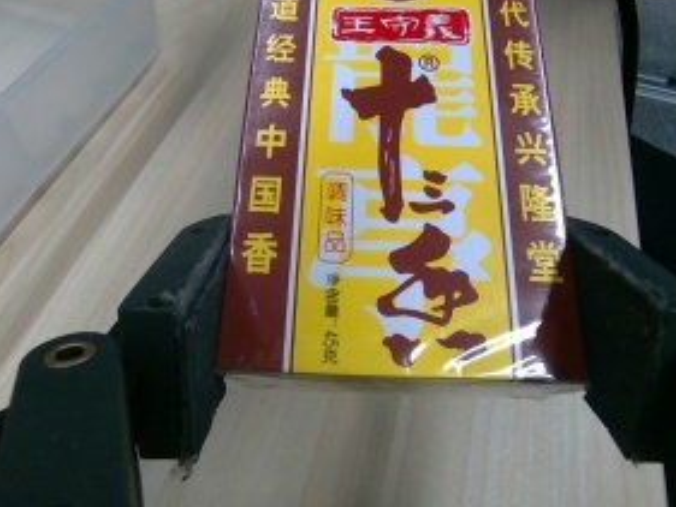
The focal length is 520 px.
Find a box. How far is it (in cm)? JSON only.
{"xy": [400, 272], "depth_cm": 7.4}
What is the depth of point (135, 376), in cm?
6.4
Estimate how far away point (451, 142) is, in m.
0.08
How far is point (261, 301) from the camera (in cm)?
7.4
